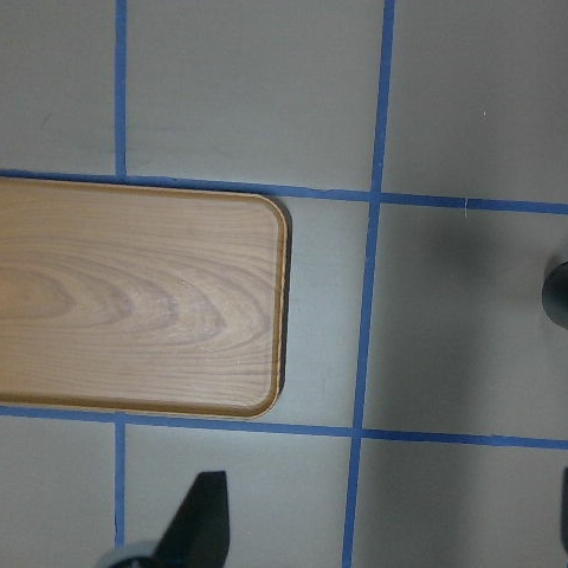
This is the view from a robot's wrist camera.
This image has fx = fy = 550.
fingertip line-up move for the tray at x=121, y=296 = Left: 23.5 centimeters, then up: 0.7 centimeters.
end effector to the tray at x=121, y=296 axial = 37.7 centimeters.
